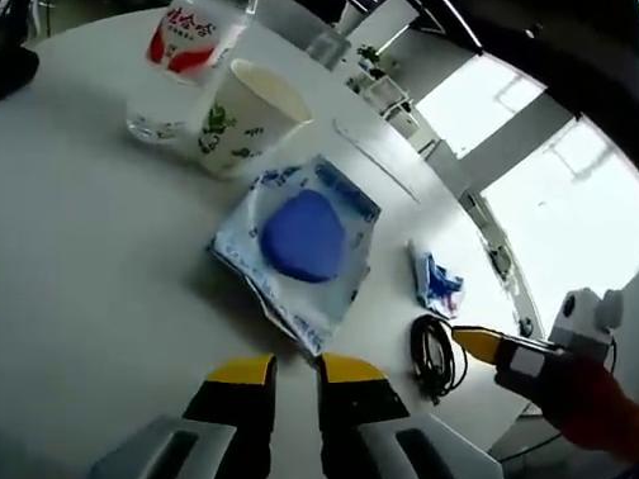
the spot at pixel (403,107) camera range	125.5 inches.
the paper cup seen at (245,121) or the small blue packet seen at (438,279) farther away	The small blue packet.
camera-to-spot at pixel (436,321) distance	12.5 inches.
